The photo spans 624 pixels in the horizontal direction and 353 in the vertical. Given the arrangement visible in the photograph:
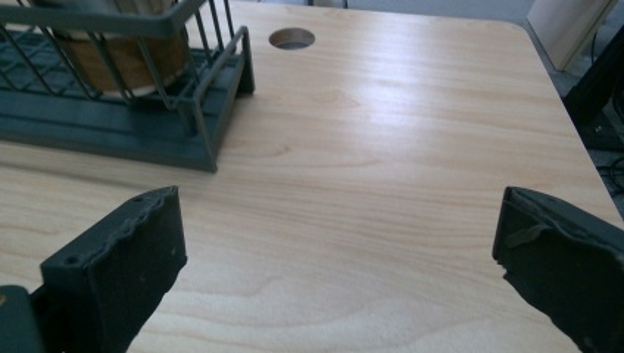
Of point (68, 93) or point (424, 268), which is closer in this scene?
point (424, 268)

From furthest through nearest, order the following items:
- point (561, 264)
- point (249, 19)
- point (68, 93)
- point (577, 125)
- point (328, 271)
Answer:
point (577, 125) → point (249, 19) → point (68, 93) → point (328, 271) → point (561, 264)

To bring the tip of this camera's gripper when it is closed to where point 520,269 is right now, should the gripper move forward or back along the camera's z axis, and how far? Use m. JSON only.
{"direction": "back", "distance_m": 0.035}

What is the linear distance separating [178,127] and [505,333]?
22.6 cm

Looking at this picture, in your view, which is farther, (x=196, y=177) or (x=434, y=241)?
(x=196, y=177)

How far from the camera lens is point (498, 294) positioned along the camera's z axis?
16.7cm

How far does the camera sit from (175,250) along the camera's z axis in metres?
0.08

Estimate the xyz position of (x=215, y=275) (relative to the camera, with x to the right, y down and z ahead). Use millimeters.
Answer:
(-52, 54, 174)

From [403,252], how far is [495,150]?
115 millimetres

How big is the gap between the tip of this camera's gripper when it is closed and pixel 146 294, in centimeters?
6.5

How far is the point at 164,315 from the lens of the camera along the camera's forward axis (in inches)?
6.30

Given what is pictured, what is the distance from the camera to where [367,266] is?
0.580ft

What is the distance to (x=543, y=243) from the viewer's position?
0.227 feet

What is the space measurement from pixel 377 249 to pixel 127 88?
0.573 ft

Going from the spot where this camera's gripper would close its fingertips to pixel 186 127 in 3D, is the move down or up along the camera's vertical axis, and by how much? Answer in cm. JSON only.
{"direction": "up", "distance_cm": 3.9}

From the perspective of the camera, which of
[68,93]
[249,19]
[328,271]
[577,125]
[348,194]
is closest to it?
[328,271]

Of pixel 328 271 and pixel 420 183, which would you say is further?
pixel 420 183

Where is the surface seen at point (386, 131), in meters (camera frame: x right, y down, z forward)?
(0.058, -0.034, 0.247)

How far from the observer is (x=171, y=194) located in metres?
0.08

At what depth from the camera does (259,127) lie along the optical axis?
25.1cm

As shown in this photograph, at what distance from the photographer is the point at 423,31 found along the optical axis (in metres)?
0.35

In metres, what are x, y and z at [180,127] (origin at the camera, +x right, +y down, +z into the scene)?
(-0.091, -0.034, 0.221)

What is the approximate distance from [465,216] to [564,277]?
13.9 centimetres

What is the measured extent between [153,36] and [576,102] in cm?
152.0

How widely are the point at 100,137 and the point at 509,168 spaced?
28.8cm

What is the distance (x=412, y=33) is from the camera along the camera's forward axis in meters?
0.35

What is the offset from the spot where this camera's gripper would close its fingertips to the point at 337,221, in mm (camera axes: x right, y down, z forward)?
(7, 21, 83)
